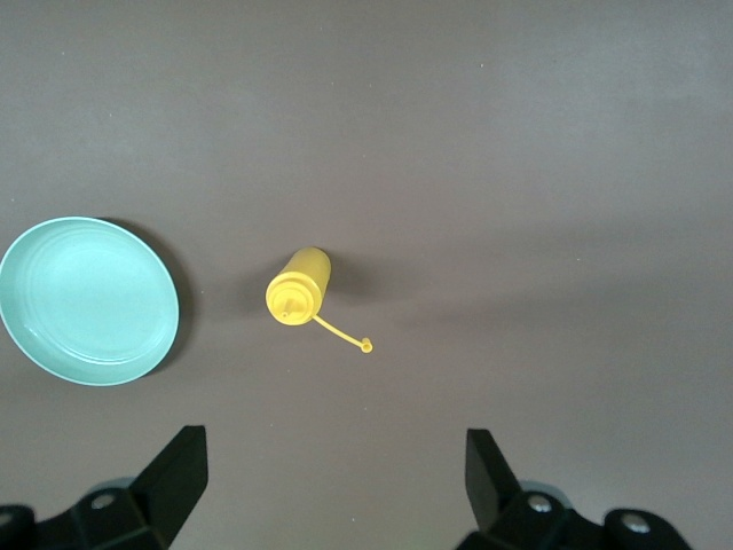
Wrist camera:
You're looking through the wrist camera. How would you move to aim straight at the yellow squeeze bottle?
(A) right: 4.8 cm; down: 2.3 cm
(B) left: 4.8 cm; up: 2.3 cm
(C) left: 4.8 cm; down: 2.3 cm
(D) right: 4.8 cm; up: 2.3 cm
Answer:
B
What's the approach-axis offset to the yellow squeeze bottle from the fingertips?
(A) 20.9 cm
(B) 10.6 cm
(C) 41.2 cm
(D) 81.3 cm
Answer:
A
